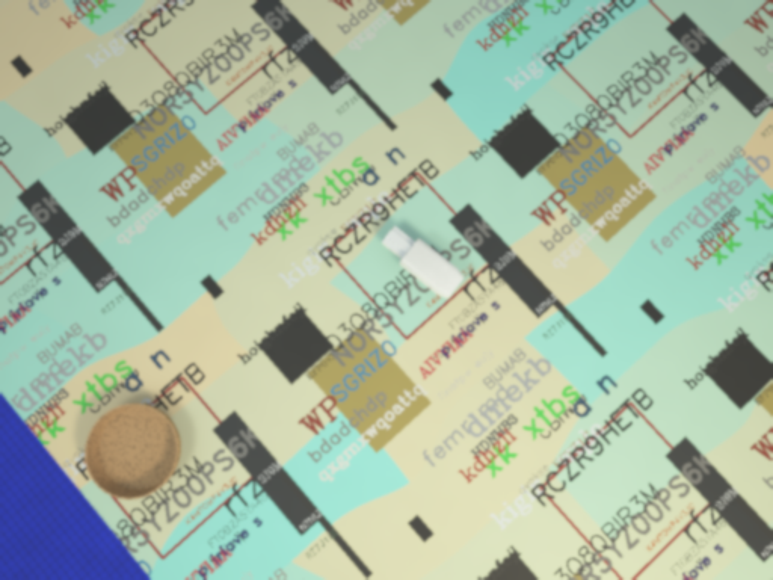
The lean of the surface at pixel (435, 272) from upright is 89°.
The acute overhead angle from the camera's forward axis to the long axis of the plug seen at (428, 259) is 52°.
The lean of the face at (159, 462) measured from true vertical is 90°.
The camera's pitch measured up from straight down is 6°.
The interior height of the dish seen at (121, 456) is 0.4 inches.
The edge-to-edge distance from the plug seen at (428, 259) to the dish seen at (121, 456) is 6.0 inches.
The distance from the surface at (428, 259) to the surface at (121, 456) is 7.9 inches.
